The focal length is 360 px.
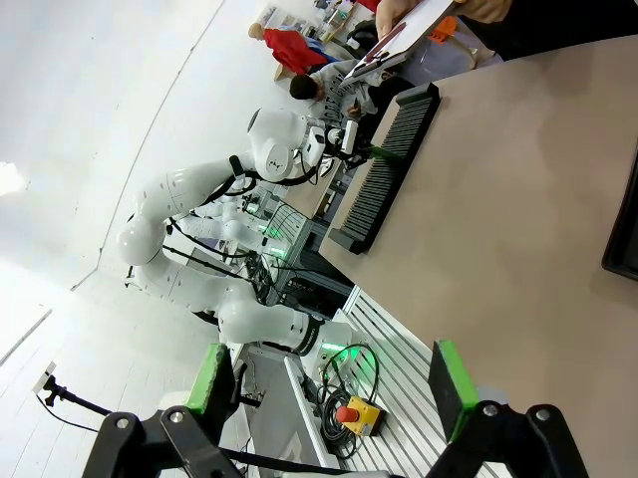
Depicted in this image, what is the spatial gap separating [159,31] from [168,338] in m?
4.427

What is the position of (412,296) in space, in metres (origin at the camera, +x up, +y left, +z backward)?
(-0.093, -0.171, -0.650)

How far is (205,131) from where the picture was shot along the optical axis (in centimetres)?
494.2

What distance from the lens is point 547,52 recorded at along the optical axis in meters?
0.516

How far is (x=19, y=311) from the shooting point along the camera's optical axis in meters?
2.762

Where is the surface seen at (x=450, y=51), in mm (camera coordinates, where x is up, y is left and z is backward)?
(1803, -1197, -2817)

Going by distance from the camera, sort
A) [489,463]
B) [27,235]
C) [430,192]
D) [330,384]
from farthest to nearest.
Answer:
1. [27,235]
2. [330,384]
3. [430,192]
4. [489,463]

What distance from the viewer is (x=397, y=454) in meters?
0.672

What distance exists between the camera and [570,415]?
0.942 ft

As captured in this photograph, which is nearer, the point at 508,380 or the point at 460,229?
the point at 508,380

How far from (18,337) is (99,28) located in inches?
173.07

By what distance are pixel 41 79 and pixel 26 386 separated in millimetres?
4425

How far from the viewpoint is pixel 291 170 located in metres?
0.865

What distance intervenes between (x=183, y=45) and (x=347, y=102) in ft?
11.450

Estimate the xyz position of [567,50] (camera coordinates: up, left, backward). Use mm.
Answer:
(353, -445, -462)

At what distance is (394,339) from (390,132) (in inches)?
22.57

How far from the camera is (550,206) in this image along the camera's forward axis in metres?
0.429

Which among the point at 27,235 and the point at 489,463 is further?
the point at 27,235

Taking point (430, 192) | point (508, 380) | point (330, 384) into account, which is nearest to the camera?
point (508, 380)

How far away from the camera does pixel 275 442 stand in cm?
105.8

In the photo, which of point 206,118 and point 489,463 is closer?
point 489,463

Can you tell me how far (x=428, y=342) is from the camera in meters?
0.556

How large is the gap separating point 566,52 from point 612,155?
266 millimetres
